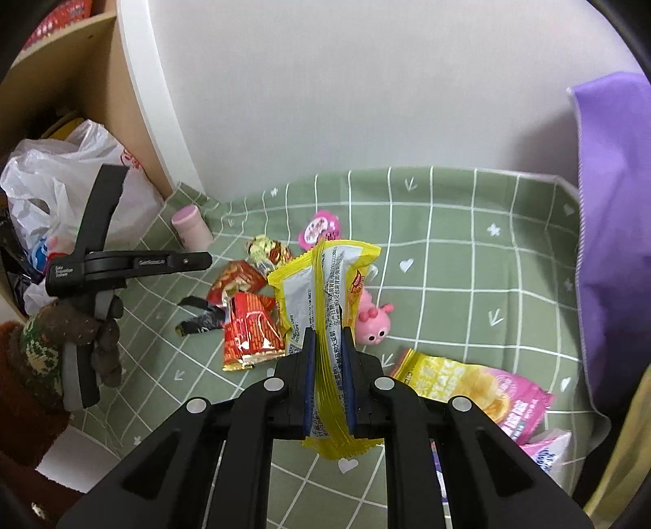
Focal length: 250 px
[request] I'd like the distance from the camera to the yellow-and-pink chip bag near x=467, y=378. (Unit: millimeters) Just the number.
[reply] 153
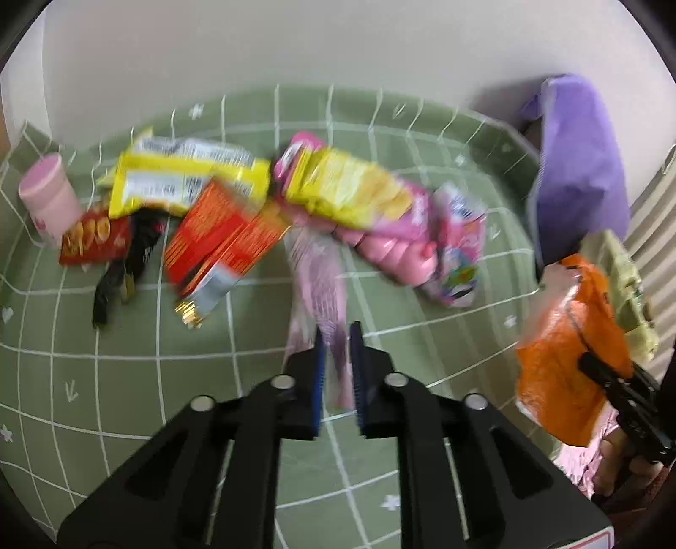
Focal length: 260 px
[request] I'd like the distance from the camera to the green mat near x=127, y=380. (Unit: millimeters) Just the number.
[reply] 108
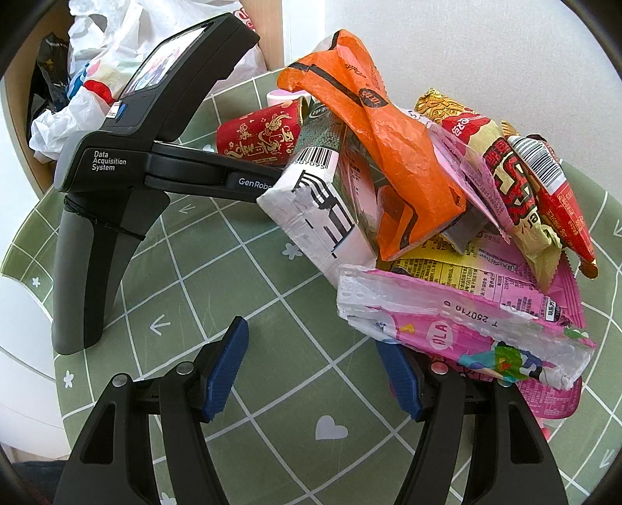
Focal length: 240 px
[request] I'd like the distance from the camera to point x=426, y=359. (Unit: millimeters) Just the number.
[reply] 80
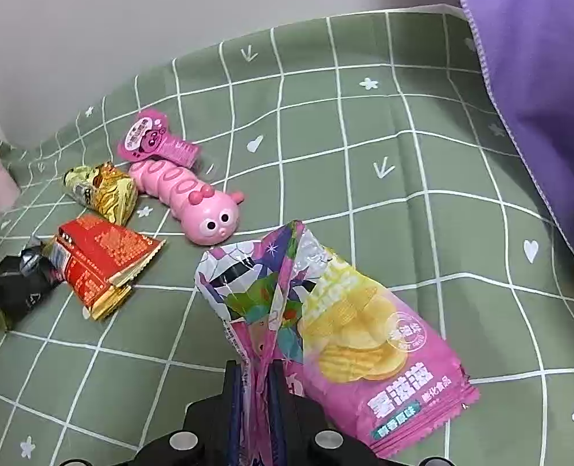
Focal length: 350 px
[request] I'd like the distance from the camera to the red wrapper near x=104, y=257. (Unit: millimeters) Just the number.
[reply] 205
